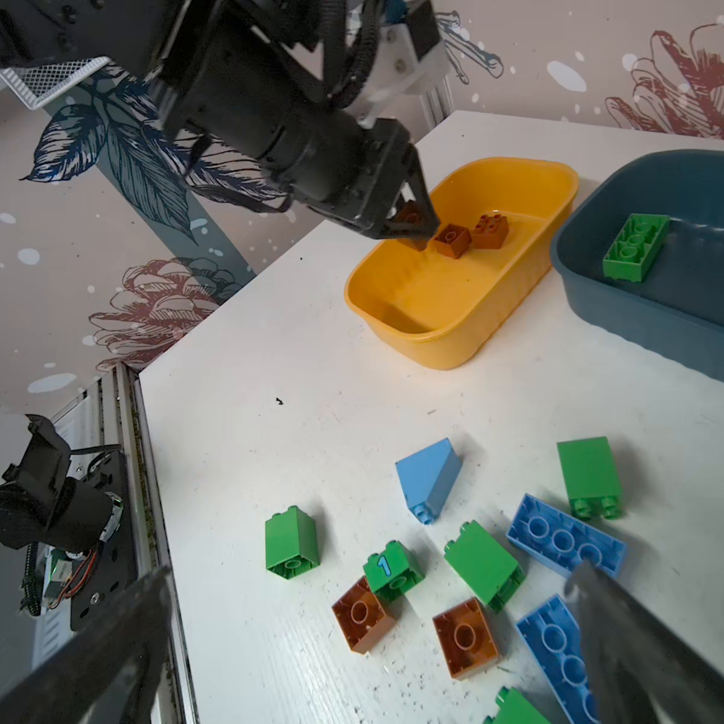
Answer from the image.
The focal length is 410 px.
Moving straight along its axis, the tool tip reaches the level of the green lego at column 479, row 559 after 0.118 m.
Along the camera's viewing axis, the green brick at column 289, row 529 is 0.337 m out.
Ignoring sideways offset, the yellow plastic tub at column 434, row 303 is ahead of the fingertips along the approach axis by 0.376 m.
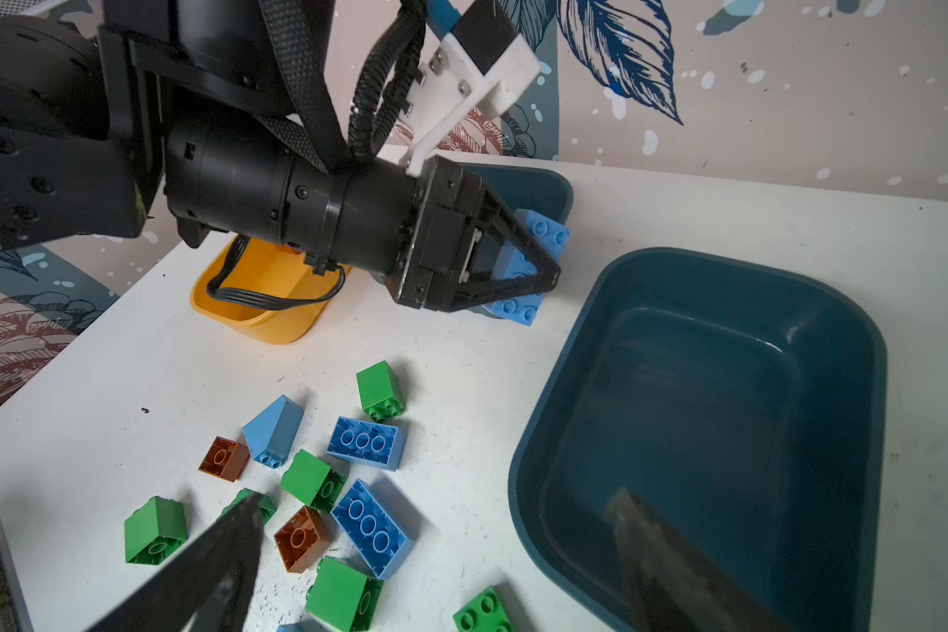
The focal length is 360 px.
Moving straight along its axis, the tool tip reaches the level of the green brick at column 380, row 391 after 0.202 m.
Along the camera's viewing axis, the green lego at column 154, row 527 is 0.315 m out.
